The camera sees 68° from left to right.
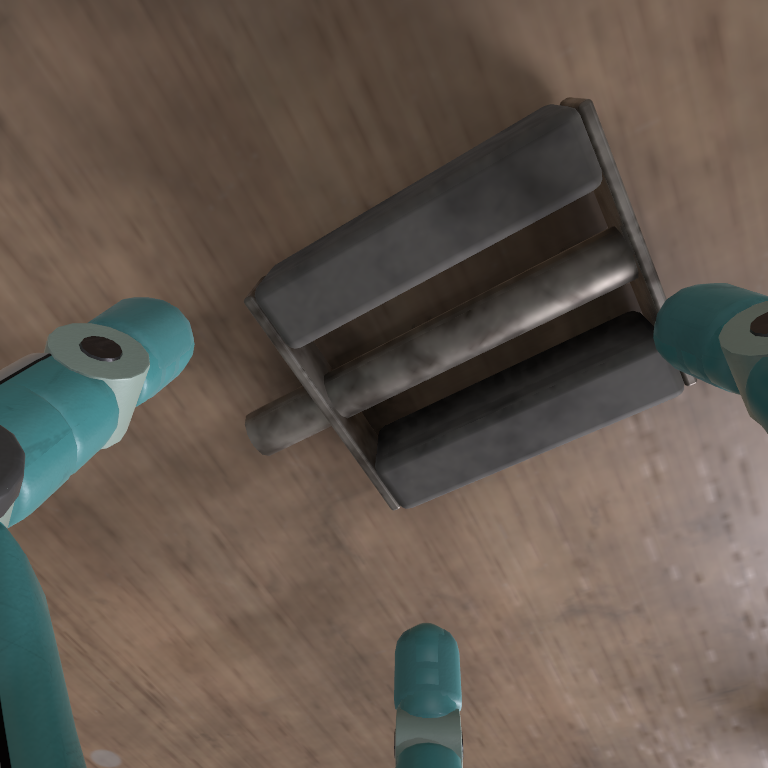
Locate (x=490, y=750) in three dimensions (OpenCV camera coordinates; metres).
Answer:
(0.046, 0.157, 0.245)

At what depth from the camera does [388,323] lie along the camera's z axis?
0.157 metres

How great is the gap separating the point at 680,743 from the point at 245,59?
0.290m

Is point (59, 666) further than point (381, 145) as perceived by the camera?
No

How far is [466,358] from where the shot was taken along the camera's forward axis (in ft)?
0.473

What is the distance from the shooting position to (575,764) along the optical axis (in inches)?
9.73

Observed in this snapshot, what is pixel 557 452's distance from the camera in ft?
0.571

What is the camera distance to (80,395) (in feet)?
0.283

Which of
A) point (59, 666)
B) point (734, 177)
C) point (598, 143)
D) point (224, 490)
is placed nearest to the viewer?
point (59, 666)

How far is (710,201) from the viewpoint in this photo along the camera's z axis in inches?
5.47

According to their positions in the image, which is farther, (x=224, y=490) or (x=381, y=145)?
(x=224, y=490)

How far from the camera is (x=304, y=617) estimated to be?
0.698ft

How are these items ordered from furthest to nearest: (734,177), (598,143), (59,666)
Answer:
(734,177), (598,143), (59,666)

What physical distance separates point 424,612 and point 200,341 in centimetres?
12.5

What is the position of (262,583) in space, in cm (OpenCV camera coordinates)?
(-4.4, 7.2, 20.6)

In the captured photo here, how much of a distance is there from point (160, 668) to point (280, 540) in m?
0.089

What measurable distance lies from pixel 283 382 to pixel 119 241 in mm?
57

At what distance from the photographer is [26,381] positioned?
0.083m

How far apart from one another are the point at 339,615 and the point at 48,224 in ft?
0.518

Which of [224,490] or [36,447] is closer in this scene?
[36,447]

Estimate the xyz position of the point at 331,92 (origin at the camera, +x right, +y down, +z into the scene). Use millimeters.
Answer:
(-12, -67, 132)

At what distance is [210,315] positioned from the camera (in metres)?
0.159

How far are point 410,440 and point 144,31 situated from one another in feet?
0.377
